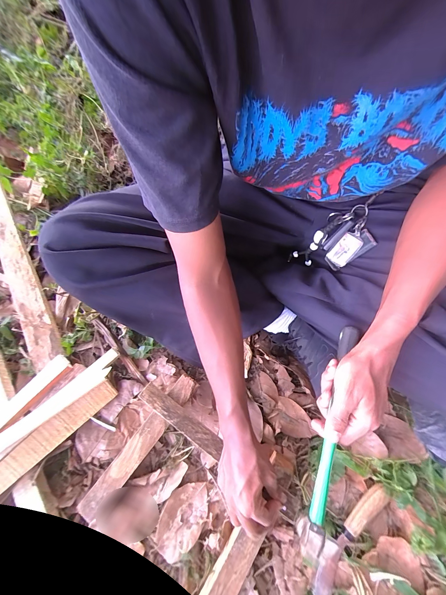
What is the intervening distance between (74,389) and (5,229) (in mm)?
380

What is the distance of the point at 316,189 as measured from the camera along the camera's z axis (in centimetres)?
33.6

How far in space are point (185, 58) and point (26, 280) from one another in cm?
50.9

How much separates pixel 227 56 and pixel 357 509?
22.90 inches

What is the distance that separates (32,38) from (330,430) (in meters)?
1.398

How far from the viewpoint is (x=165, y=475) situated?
0.410m

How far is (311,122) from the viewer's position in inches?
8.40

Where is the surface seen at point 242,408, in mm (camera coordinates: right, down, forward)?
(27, 154, 329)

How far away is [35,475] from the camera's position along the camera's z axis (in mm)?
390

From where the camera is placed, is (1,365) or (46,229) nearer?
(46,229)

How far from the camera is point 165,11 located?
5.27 inches

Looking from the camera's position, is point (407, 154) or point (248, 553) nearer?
point (407, 154)

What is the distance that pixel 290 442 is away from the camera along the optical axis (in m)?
0.436

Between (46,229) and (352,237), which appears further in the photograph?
(352,237)

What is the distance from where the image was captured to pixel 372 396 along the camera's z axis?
267 millimetres

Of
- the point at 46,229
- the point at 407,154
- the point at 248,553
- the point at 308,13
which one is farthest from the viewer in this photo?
the point at 248,553

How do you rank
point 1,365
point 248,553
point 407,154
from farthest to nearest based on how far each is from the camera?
point 1,365 → point 248,553 → point 407,154

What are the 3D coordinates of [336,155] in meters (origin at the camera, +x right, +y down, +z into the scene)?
(0.116, -0.145, 0.243)

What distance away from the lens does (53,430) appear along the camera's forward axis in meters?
0.401

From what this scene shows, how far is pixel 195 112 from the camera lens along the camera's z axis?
0.591 feet

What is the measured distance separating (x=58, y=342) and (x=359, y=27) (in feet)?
1.918

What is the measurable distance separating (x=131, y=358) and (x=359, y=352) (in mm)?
397

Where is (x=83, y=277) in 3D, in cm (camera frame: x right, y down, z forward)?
(-18.3, -2.6, 31.0)
